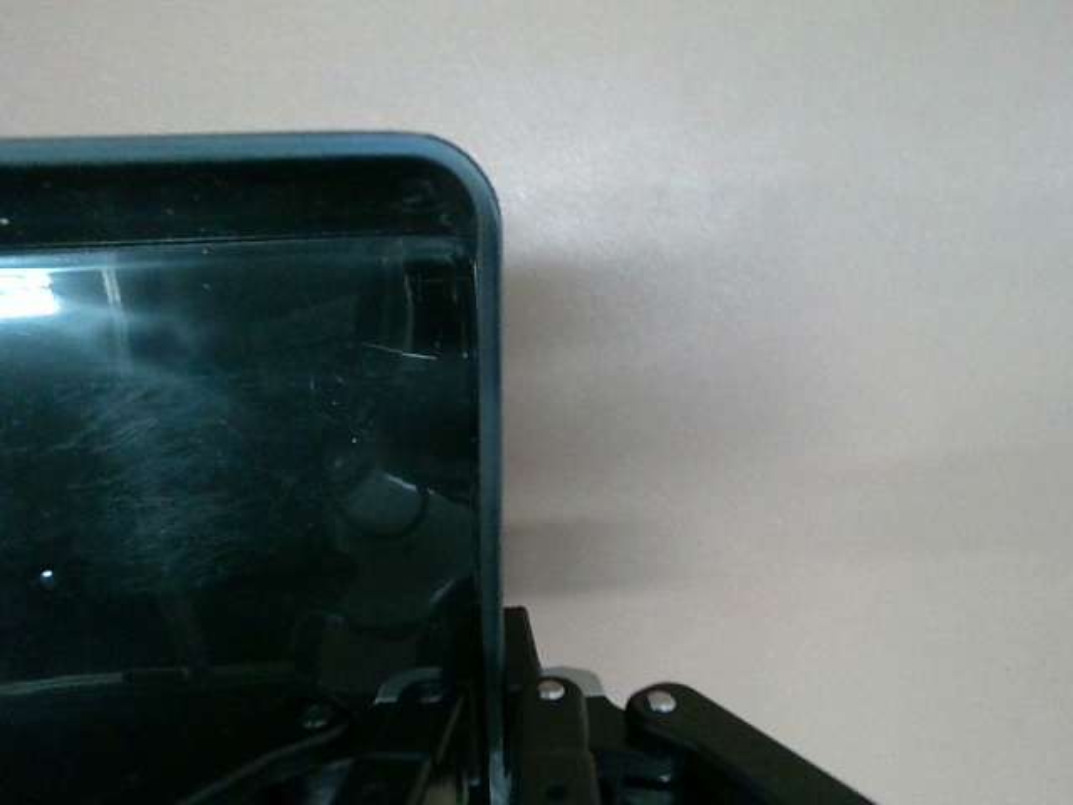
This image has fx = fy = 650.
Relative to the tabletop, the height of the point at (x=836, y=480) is 0.0 cm.
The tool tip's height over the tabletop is 6.8 cm.
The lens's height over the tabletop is 21.5 cm.
